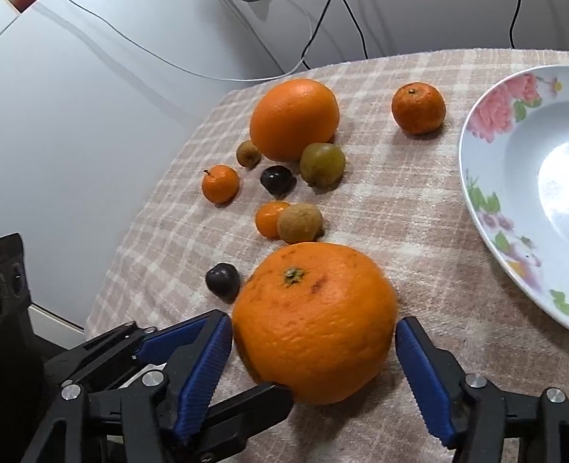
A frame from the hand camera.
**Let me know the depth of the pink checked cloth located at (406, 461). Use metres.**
approximately 0.091 m

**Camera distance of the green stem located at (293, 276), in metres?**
approximately 0.113 m

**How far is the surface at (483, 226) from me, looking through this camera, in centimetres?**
approximately 10.1 cm

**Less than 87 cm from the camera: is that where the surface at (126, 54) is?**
yes

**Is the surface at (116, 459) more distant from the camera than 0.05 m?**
yes

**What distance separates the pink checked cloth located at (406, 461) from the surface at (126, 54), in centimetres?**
approximately 55.3 cm

